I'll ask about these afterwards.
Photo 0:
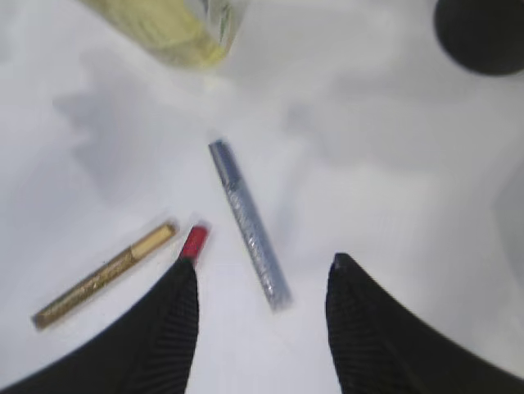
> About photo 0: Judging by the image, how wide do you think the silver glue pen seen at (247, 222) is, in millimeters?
17 millimetres
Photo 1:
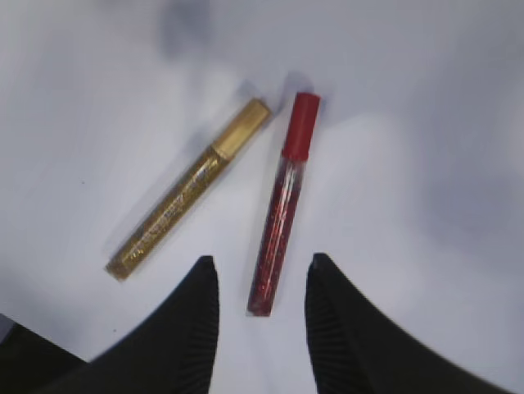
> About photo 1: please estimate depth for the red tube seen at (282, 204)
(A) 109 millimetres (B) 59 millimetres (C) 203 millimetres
C
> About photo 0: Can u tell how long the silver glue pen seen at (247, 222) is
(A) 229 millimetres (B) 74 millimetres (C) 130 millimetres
C
